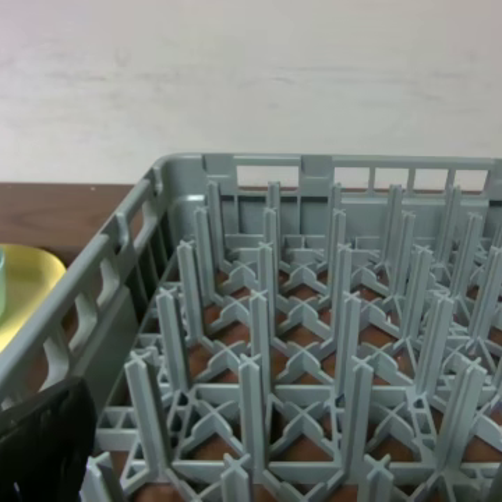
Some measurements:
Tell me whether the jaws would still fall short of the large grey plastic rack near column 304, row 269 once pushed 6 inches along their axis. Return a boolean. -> true
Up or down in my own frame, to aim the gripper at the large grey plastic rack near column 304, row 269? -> down
